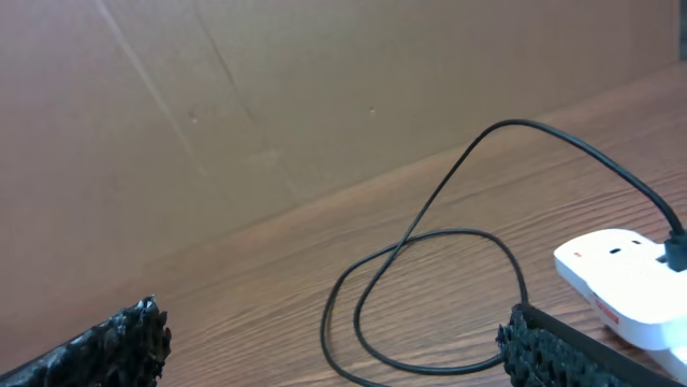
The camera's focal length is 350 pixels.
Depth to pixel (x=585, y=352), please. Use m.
about 0.067 m

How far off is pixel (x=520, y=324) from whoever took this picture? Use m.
about 0.088 m

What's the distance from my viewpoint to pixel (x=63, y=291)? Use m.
about 0.789 m

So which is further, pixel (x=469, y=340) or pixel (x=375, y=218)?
pixel (x=375, y=218)

